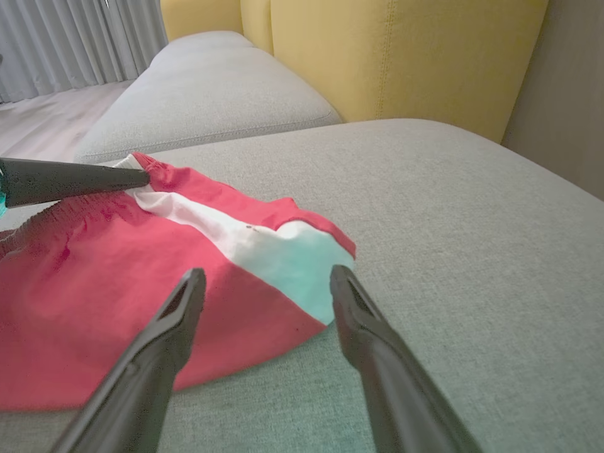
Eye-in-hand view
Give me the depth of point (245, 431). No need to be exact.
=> Roughly 14 centimeters
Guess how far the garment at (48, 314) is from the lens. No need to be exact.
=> Roughly 14 centimeters
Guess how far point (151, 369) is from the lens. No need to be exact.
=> Roughly 6 centimeters
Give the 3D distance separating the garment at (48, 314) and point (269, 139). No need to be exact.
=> Roughly 33 centimeters
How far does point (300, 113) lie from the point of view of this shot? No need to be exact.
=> Roughly 63 centimeters
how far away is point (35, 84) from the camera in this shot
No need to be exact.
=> Roughly 290 centimeters
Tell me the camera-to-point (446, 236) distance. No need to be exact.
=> Roughly 24 centimeters
